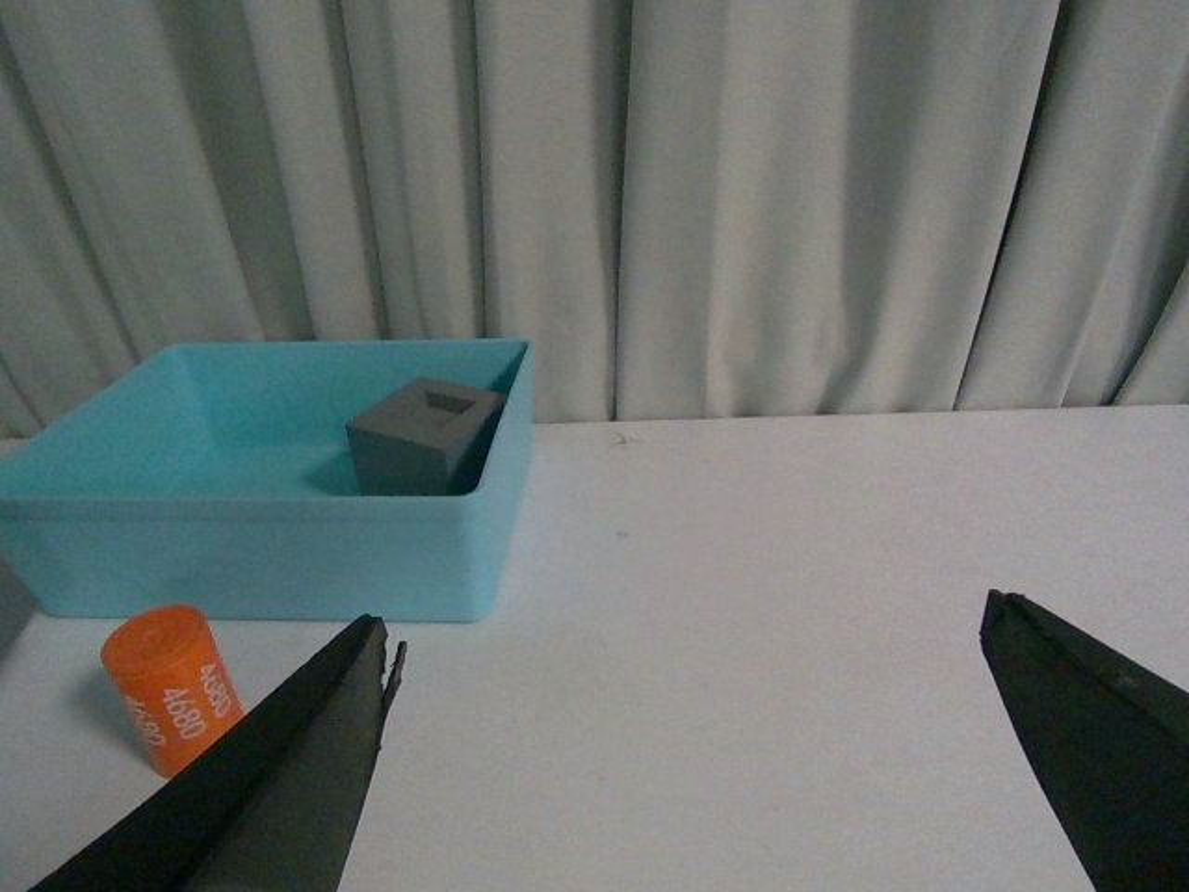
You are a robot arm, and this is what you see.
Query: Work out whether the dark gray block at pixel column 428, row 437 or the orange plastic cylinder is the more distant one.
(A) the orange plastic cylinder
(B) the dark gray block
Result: (B)
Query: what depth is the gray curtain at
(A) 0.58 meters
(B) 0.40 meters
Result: (A)
